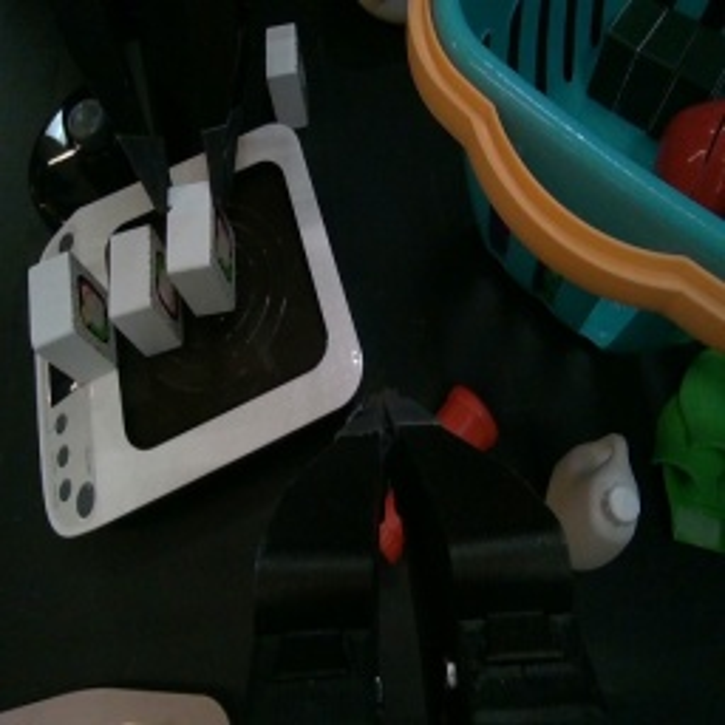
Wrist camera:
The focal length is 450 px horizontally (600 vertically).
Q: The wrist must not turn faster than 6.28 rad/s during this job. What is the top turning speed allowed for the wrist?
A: The wrist may turn at up to 6.28 rad/s.
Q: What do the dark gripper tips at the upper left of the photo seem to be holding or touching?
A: They are on either side of a white block and seem to be holding or touching it.
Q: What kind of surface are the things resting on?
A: A dark, nearly black surface
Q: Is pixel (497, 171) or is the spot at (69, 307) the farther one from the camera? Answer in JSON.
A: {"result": "spot at (69, 307)"}
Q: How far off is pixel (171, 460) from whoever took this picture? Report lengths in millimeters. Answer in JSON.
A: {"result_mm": 234}
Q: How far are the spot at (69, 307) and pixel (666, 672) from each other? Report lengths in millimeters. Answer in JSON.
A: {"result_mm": 328}
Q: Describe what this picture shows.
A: Black grippers work over a dark surface with white blocks on a white-framed toy appliance, a teal basket with an orange rim, and some red, white and green objects nearby.
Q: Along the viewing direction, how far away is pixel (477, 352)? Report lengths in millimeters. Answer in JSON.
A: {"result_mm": 281}
